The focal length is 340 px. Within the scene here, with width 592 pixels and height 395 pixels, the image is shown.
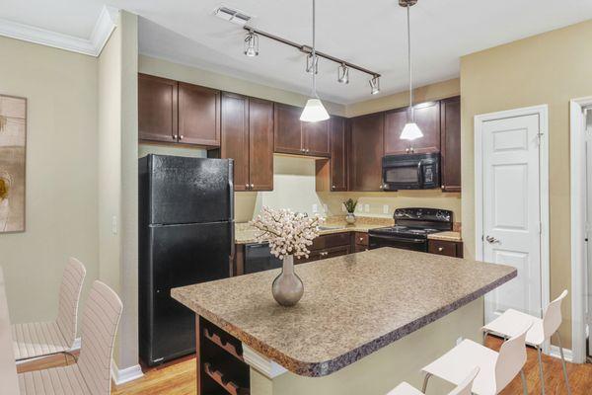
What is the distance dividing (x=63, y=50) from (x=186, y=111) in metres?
1.08

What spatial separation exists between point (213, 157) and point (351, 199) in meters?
2.21

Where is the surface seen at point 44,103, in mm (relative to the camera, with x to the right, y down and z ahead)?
(-2082, -781, 2803)

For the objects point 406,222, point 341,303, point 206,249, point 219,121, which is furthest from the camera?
point 406,222

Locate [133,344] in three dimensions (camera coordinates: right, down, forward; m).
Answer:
(-1.18, 1.06, 2.45)

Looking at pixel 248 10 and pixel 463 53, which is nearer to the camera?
pixel 248 10

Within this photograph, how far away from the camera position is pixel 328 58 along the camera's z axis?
326 cm

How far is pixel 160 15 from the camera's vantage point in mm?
2465

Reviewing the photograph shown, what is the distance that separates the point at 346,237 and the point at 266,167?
1.36 meters

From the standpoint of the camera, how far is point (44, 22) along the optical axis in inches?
100

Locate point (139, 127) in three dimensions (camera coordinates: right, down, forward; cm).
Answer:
(-136, -60, 294)

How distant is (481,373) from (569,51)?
257 centimetres

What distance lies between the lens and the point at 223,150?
348 centimetres

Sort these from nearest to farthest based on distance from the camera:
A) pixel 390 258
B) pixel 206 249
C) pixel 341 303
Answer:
pixel 341 303
pixel 390 258
pixel 206 249

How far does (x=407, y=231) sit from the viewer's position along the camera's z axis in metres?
3.77

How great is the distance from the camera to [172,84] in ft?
10.2

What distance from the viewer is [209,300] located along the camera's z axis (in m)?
1.39

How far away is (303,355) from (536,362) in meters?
2.62

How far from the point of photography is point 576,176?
8.47ft

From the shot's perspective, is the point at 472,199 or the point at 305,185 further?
the point at 305,185

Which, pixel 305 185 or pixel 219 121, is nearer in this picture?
pixel 219 121

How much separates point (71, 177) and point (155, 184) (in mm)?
948

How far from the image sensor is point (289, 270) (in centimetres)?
131
